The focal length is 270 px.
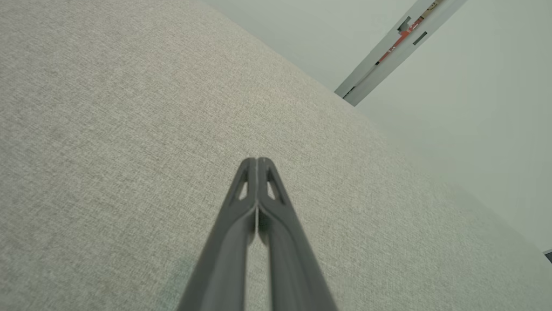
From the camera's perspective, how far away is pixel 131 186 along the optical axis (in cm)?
15.0

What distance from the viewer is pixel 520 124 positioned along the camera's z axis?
0.716 meters

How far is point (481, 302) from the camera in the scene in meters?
0.280

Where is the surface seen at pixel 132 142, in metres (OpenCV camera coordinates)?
(-0.095, -0.009, 0.166)

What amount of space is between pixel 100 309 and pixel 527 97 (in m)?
0.913

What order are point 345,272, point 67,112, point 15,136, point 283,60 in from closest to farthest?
point 15,136, point 67,112, point 345,272, point 283,60

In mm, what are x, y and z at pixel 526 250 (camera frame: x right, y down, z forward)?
(445, 169, 490)

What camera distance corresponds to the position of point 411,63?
0.666 meters

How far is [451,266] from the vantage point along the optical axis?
11.29 inches

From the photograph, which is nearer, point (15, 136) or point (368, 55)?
point (15, 136)

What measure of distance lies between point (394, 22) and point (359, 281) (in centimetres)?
60.2

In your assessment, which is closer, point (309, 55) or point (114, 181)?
point (114, 181)

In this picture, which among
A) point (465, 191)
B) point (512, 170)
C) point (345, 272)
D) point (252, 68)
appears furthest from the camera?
point (512, 170)

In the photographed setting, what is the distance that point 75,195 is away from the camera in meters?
0.131

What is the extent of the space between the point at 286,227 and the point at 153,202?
11.2 centimetres

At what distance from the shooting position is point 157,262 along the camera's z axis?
0.450ft

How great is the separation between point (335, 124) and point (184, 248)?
0.807 ft

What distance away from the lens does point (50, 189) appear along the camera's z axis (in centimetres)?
12.5

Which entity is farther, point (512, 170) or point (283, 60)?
point (512, 170)

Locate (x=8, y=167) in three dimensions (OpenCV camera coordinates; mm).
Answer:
(-138, 6, 120)

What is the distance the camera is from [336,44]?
0.659 metres

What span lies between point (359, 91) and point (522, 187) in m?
0.599

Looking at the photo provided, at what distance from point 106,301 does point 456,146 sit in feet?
2.941
